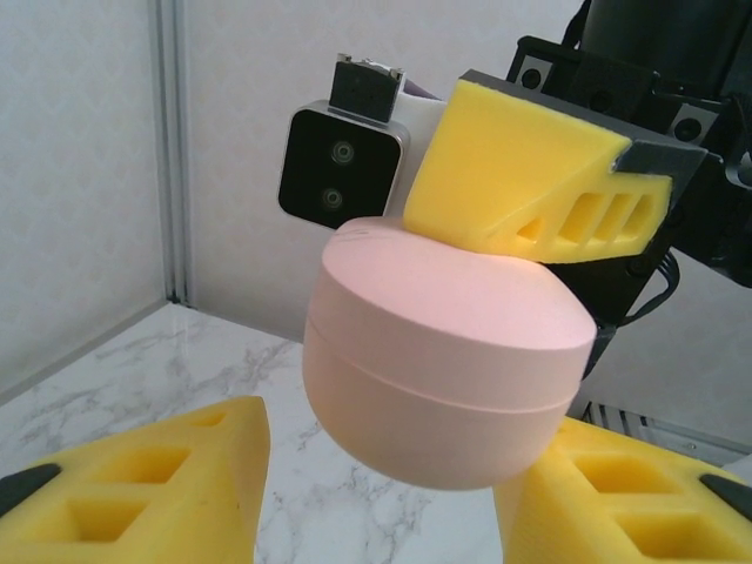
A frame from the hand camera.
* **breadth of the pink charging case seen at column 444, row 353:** 36 millimetres
